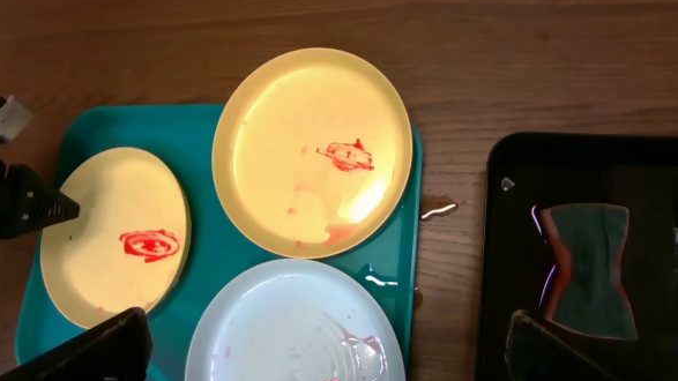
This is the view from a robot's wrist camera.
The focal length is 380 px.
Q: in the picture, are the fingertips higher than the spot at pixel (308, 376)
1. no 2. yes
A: 2. yes
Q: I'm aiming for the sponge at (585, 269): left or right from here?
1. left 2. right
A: 2. right
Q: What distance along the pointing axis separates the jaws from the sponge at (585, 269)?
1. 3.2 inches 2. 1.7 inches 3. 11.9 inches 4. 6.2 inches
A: 4. 6.2 inches
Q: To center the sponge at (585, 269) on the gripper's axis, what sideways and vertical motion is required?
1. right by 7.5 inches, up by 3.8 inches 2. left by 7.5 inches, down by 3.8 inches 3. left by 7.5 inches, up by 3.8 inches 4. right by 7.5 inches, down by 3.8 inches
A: 4. right by 7.5 inches, down by 3.8 inches
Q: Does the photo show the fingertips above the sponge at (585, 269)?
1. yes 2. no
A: 2. no
